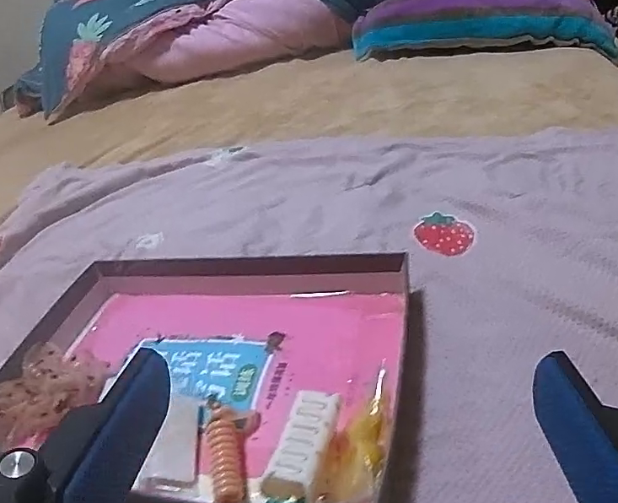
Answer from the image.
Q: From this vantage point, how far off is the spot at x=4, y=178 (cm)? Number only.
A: 94.9
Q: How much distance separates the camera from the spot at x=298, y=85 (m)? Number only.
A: 1.052
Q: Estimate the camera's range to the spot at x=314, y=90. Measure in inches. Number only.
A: 38.8
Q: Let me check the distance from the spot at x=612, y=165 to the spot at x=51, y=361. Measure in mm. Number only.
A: 596
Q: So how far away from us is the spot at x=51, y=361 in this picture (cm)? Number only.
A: 37.5
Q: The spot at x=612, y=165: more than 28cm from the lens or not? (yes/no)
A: yes
